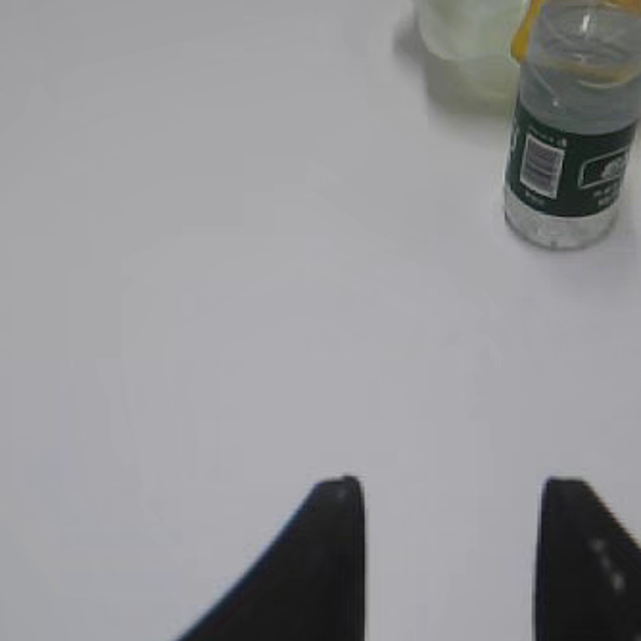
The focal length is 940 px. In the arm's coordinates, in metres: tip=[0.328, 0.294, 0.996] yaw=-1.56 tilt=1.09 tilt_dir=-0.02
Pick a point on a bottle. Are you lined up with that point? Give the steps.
Bottle: pixel (588, 60)
Going straight down, the gripper lands: below the picture
Error right in the picture ≈ 0.070 m
Error up in the picture ≈ 0.286 m
Picture right, in the arm's axes = (cos(yaw), sin(yaw)) = (cos(-1.56), sin(-1.56)) = (0.011, -1.000)
Picture up, in the arm's axes = (-sin(yaw), cos(yaw)) = (1.000, 0.011)
Move = error right × picture right + error up × picture up = 0.070 × (0.011, -1.000) + 0.286 × (1.000, 0.011) = (0.287, -0.067) m
Goal = tip + move = (0.328, 0.294) + (0.287, -0.067) = (0.615, 0.227) m
Length of the move = √(0.287² + (-0.067)²) = 0.295 m
Lined up (within 0.02 m)? 0.295 ≥ 0.02, so no
